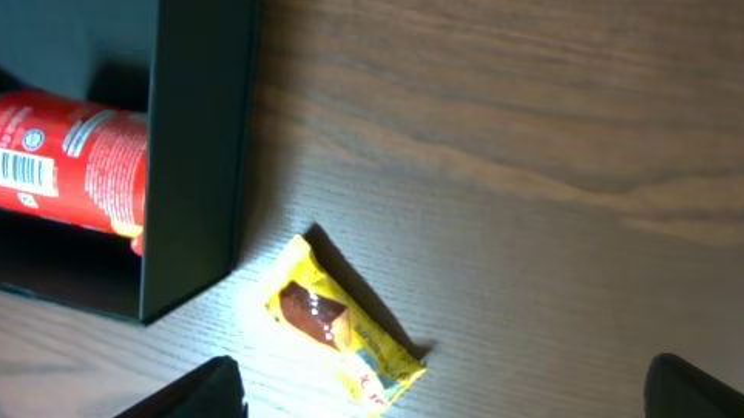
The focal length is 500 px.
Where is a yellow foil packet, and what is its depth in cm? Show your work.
Pixel: (329, 324)
Endpoints: (276, 265), (399, 397)
Span in the image = √((399 - 276)² + (397 - 265)²) = 180 px
Real span ≈ 10.7 cm
Depth = focal length × real span / span in the image = 500 × 10.7 / 180 = 29.7 cm
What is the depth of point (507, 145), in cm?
27.8
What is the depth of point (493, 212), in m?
0.287
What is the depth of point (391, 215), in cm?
29.5
